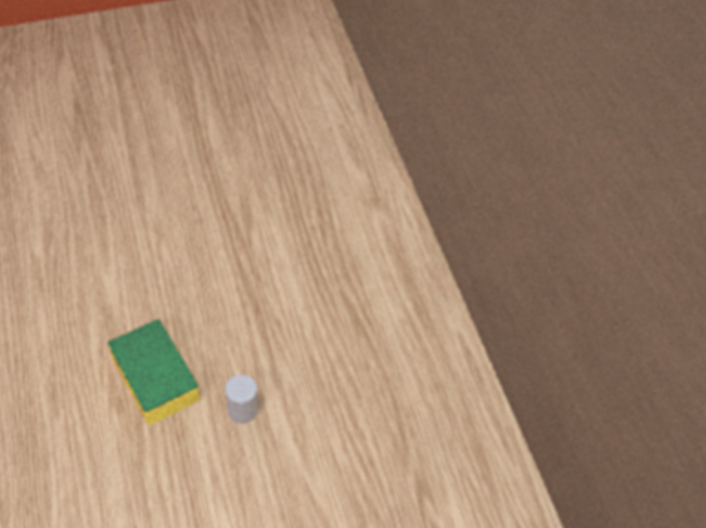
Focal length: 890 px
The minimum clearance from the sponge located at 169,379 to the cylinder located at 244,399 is 3.0 centimetres.
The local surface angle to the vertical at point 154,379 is 90°.
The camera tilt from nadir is 37°.
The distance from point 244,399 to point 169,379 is 8.4 centimetres.
